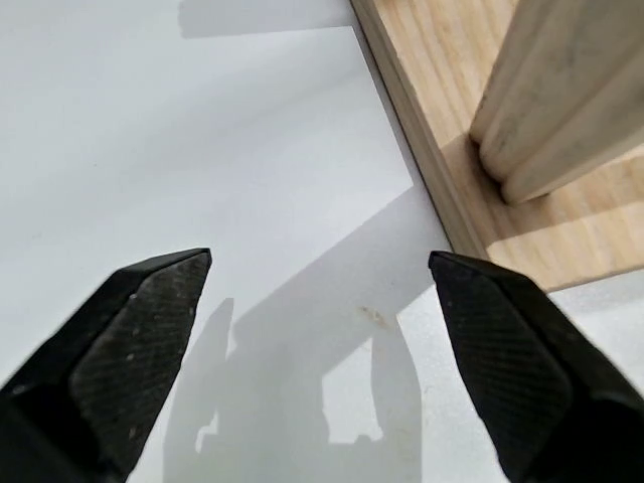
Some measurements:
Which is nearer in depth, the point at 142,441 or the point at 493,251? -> point at 142,441
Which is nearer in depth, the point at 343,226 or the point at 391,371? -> point at 391,371
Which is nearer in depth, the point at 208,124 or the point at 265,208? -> point at 265,208
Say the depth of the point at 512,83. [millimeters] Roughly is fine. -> 90
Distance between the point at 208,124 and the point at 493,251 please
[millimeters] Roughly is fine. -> 168
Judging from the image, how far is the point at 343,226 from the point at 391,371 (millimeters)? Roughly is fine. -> 69
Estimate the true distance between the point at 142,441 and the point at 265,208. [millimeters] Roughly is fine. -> 114
